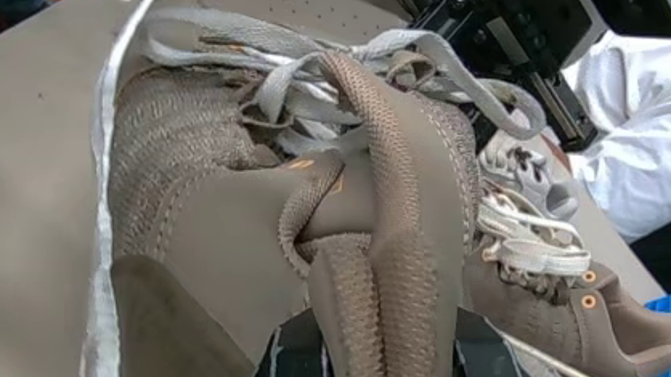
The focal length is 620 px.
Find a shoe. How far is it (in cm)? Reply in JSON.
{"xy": [533, 281], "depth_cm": 36.4}
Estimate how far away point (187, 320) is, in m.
0.11
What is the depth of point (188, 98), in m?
0.15
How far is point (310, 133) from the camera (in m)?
0.15
